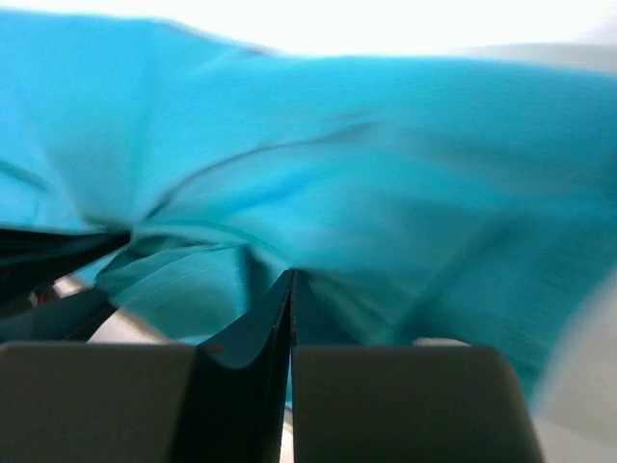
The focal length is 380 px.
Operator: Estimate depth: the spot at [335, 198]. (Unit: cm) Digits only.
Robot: 12.2
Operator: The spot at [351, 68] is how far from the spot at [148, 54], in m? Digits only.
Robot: 0.086
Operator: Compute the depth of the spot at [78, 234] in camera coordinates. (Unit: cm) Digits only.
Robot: 19.8
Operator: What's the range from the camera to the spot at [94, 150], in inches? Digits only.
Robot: 7.8
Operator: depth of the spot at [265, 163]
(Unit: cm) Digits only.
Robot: 13.2
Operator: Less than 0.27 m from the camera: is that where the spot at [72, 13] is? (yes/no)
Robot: yes
